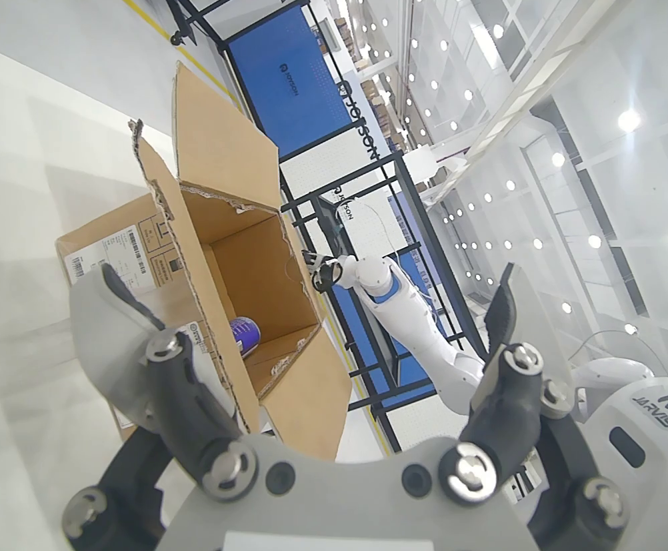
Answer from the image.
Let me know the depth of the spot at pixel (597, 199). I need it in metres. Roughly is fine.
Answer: The spot at pixel (597, 199) sits about 4.28 metres away.
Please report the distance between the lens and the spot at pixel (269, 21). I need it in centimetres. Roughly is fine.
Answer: The camera is 323 centimetres from the spot at pixel (269, 21).
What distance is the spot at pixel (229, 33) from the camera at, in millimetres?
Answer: Around 3290 millimetres.
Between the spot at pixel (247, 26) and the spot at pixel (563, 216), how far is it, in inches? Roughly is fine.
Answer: Straight line: 201 inches.
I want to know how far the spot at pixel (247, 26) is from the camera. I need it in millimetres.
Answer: Estimated at 3277 millimetres.
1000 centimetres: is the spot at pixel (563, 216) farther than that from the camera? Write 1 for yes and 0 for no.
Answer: 0
